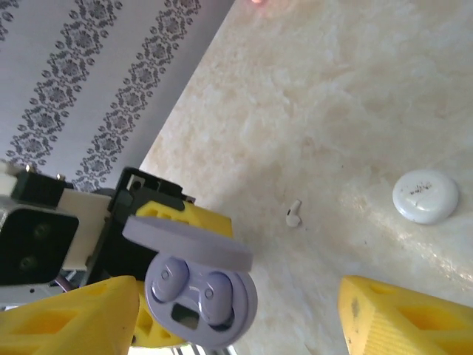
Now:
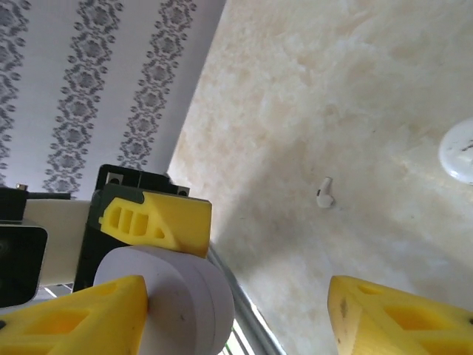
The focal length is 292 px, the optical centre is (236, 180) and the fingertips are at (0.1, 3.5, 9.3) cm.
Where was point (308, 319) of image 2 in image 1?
[264, 325]
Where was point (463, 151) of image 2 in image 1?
[410, 194]
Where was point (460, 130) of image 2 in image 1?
[410, 177]
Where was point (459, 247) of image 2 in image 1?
[399, 272]
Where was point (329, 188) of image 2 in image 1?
[298, 210]
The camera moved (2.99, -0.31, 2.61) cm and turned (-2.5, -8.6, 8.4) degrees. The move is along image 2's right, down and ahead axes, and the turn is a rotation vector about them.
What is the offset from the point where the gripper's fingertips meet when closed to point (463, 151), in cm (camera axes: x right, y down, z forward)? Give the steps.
Same point in image 1: (410, 194)
Lens distortion: small
Without the rotation = (410, 194) rotated by (2.5, 8.6, -8.4) degrees = (475, 150)
Shift in x = 475 - 463 = 12 px
Pixels from centre = 475 - 236 = 239 px
Depth = (focal length · move right - pixels from centre · move ahead) / shift = (292 · 2.99 - 239 · 2.61) / 12 = (873.08 - 623.79) / 12 = 249.29 / 12 = 20.8 cm
Right of the camera ≈ 16.4 cm
Down from the camera ≈ -2.1 cm
From the fingertips = (right, down, depth) - fingertips = (16.4, -2.1, 20.8) - (0.1, 3.5, 9.3) = (16.3, -5.6, 11.5) cm
Is that point where the fingertips would close? no
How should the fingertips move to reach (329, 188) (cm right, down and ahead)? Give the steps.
Same point in image 1: (298, 210)
Lens distortion: small
Without the rotation = (298, 210) rotated by (2.5, 8.6, -8.4) degrees = (348, 185)
Shift in x = 348 - 329 = 19 px
Pixels from centre = 348 - 236 = 112 px
Depth = (focal length · move right - pixels from centre · move ahead) / shift = (292 · 2.99 - 112 · 2.61) / 19 = (873.08 - 292.32) / 19 = 580.76 / 19 = 30.6 cm
Right of the camera = (x - centre x) · depth / focal length = (329 - 236) · 30.6 / 292 = 9.7 cm
Down from the camera = (y - centre y) · depth / focal length = (188 - 180) · 30.6 / 292 = 0.8 cm
From the fingertips = (right, down, depth) - fingertips = (9.7, 0.8, 30.6) - (0.1, 3.5, 9.3) = (9.6, -2.7, 21.3) cm
Is that point where the fingertips would close? no
